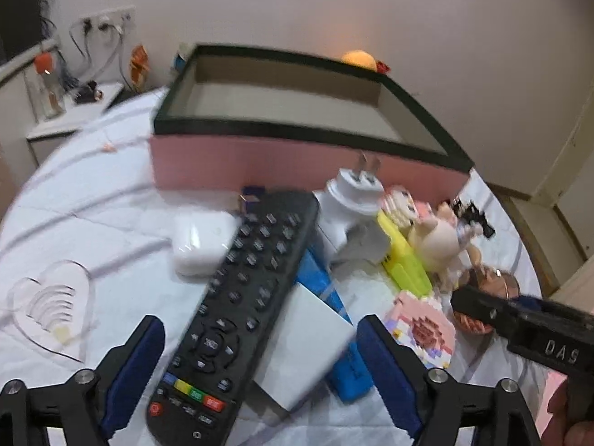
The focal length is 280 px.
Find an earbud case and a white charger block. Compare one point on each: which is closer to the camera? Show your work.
Earbud case: pixel (199, 239), depth ~ 15.8 cm
White charger block: pixel (305, 354), depth ~ 11.3 cm
Comparison: 11.3 < 15.8
Answer: white charger block
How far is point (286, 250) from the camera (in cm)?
13.3
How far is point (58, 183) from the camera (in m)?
0.19
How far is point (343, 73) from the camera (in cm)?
33.7
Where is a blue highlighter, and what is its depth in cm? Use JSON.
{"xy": [348, 375], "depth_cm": 12.7}
